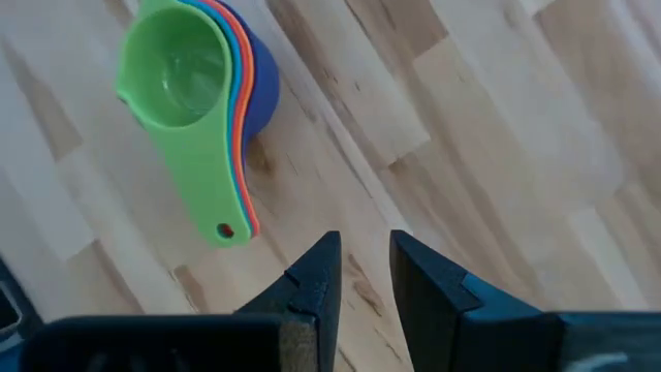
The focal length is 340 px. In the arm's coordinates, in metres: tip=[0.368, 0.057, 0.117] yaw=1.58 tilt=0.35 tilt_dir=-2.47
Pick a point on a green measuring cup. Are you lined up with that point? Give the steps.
Green measuring cup: pixel (176, 63)
Going straight down, the gripper lands at: (392, 199)
Gap right in the image ≈ -0.123 m
Gap up in the image ≈ 0.084 m
Image right, in the arm's axes = (cos(yaw), sin(yaw)) = (cos(1.58), sin(1.58)) = (-0.009, 1.000)
Image up, in the arm's axes = (-sin(yaw), cos(yaw)) = (-1.000, -0.009)
Move = gap right × image right + gap up × image up = -0.123 × (-0.009, 1.000) + 0.084 × (-1.000, -0.009) = (-0.083, -0.124) m
Target = tip + move = (0.368, 0.057) + (-0.083, -0.124) = (0.285, -0.067) m
Length of the move = √((-0.083)² + (-0.124)²) = 0.149 m
Lined up (within 0.02 m)? 0.149 ≥ 0.02, so no
